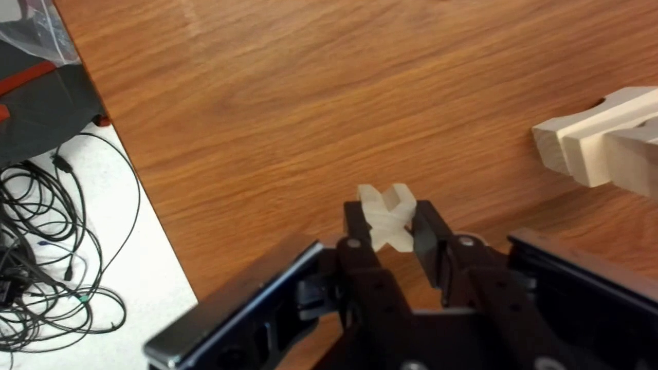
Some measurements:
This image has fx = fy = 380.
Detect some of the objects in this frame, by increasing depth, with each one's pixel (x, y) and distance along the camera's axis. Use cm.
1. light wooden block: [632, 156]; 17.9 cm
2. light wooden block: [585, 150]; 19.8 cm
3. light wooden block: [549, 135]; 22.0 cm
4. black cable: [39, 206]; 105.1 cm

